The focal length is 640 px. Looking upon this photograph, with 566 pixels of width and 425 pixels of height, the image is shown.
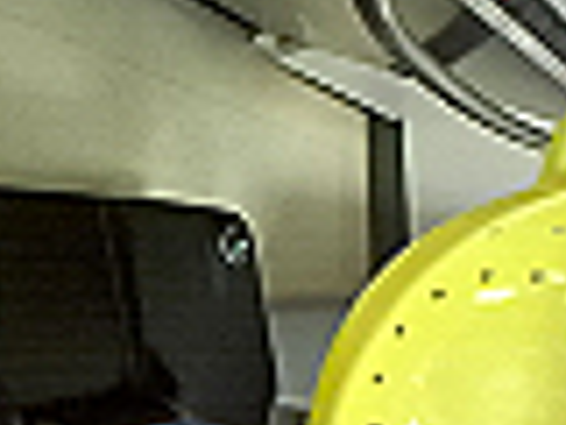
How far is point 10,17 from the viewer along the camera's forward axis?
974mm

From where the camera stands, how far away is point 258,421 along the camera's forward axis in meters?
0.860

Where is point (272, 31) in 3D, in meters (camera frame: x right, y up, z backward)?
(-0.024, 0.367, -1.299)

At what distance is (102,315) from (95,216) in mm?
127

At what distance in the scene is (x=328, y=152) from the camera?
161.1 centimetres

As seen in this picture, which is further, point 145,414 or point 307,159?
point 307,159

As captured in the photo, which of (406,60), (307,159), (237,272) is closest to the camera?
(406,60)

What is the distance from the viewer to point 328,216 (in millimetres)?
1576

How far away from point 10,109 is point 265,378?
22.05 inches

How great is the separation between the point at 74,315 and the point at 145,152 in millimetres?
503

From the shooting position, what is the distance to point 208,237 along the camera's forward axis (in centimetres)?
86.9

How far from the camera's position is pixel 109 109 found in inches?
43.53

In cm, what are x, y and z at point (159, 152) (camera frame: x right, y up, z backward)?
(-23.3, 11.3, -118.2)

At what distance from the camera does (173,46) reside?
4.090 ft

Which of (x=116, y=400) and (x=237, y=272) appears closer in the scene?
(x=116, y=400)

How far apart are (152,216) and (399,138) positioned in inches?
40.17

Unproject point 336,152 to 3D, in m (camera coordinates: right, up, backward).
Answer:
(0.128, 0.152, -1.638)

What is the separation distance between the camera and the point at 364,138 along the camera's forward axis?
1745 mm

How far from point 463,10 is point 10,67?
28.05 inches

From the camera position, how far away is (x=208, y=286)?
847mm

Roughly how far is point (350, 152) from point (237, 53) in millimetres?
445

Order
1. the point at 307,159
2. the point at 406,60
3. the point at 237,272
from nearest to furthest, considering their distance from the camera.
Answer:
the point at 406,60
the point at 237,272
the point at 307,159
